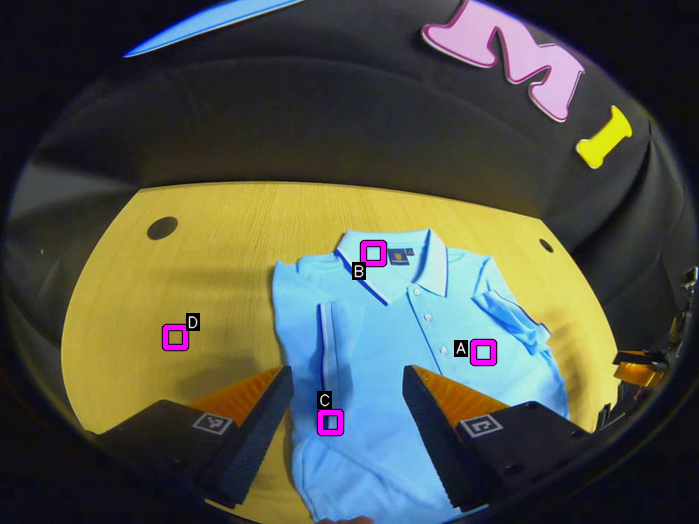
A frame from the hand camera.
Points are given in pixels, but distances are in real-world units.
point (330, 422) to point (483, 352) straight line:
201mm
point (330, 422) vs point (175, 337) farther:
point (175, 337)
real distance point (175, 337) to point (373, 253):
278mm
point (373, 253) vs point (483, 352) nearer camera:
point (483, 352)
